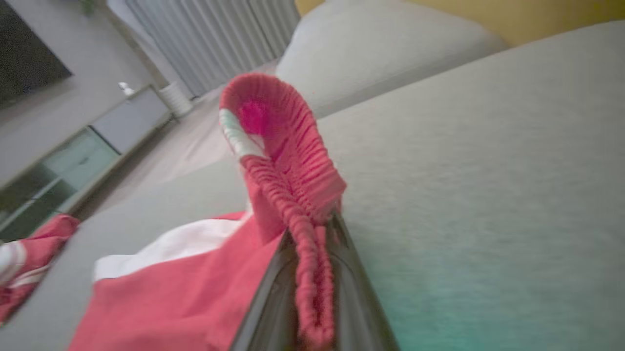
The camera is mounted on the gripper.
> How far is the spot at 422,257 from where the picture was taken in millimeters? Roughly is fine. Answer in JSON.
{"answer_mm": 135}
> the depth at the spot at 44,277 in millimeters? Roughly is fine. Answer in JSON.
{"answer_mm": 351}
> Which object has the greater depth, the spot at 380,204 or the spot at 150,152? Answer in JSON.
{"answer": "spot at 150,152"}
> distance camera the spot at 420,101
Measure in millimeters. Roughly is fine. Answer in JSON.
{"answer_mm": 257}
